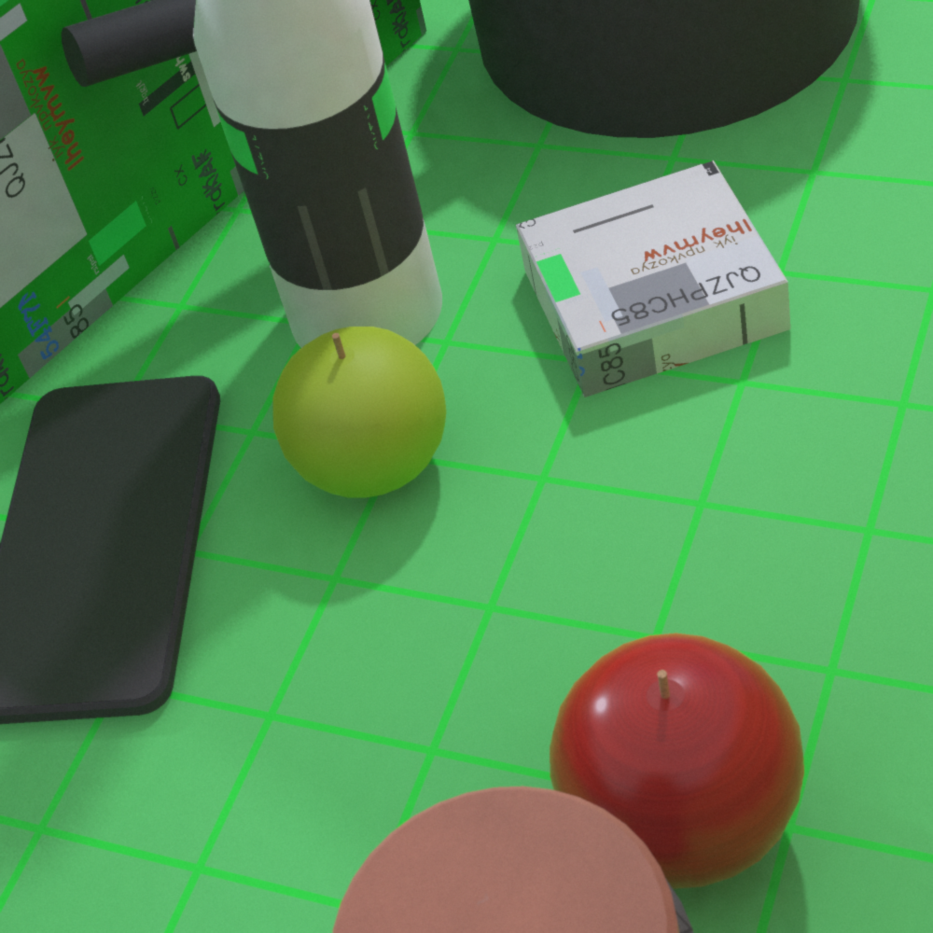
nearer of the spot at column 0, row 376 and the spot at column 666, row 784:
the spot at column 666, row 784
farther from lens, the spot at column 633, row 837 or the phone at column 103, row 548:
the phone at column 103, row 548
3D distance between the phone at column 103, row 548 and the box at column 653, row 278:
8.6 inches
